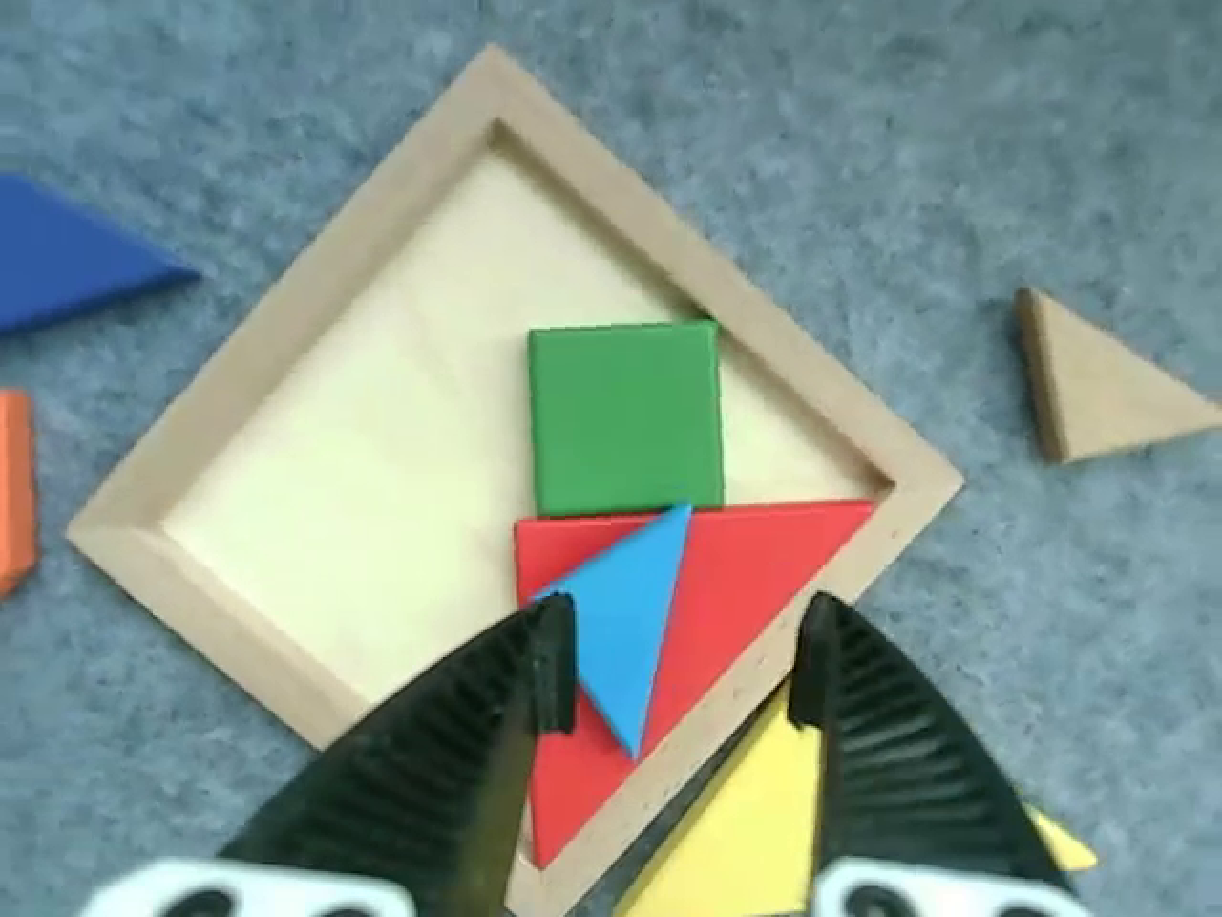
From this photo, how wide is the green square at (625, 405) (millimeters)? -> Probably around 35mm.
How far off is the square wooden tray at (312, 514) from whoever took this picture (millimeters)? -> Its depth is about 169mm.
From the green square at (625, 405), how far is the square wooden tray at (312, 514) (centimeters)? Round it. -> They're about 7cm apart.
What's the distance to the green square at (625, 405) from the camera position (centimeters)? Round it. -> That's 16cm.
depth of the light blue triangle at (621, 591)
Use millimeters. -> I'd estimate 158mm.
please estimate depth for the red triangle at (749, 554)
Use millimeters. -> Approximately 162mm.
